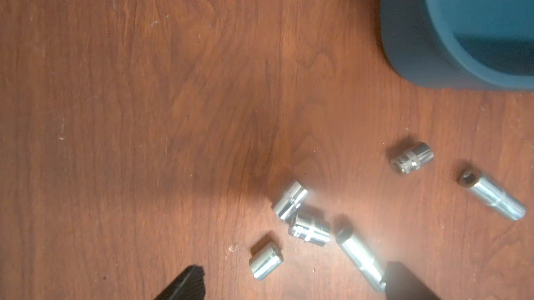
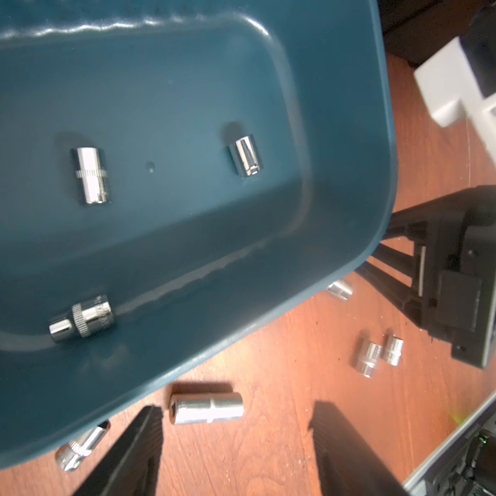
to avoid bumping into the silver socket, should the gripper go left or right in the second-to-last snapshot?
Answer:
left
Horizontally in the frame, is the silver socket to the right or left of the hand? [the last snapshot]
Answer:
left
